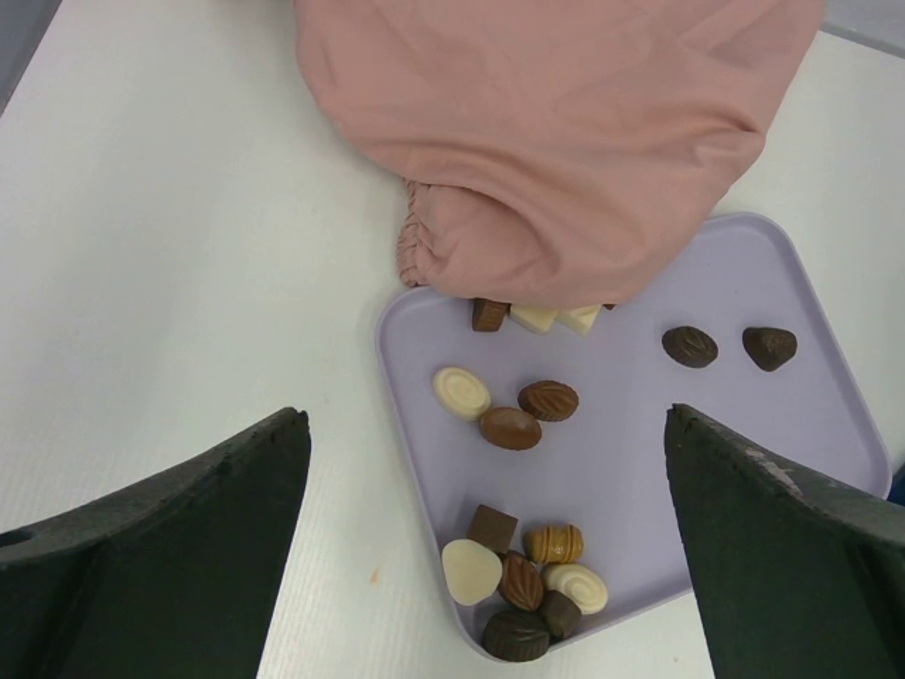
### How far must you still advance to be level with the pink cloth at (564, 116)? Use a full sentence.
The gripper's remaining advance to be level with the pink cloth is 28.2 centimetres.

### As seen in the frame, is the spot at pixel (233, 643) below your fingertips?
Yes.

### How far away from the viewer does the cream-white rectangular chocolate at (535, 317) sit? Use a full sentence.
Looking through the camera, the cream-white rectangular chocolate at (535, 317) is about 37.8 centimetres away.

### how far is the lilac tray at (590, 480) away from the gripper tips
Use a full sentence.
The distance from the fingertips to the lilac tray is 23.9 centimetres.

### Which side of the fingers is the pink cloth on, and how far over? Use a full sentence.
The arm's lateral step to align the jaws with the pink cloth is 5.0 centimetres to the right.

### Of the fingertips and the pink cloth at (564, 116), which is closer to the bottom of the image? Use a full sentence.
The fingertips are closer to the bottom edge than the pink cloth at (564, 116).

